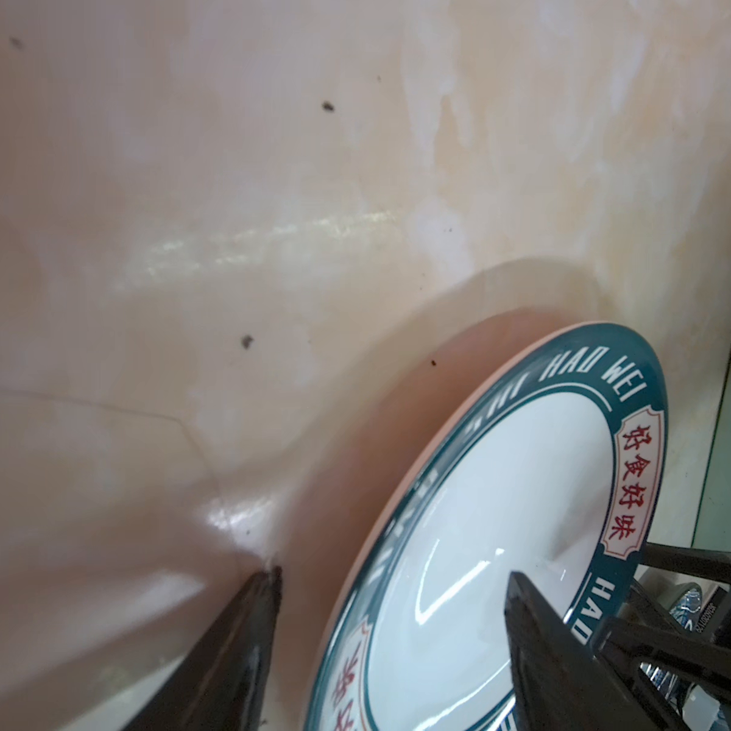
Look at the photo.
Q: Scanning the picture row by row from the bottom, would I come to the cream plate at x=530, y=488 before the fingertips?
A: no
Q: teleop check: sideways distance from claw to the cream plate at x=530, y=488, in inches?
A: right 2.0 inches
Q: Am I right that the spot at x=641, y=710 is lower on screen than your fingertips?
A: yes
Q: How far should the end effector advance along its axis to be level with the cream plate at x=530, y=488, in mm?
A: around 50 millimetres
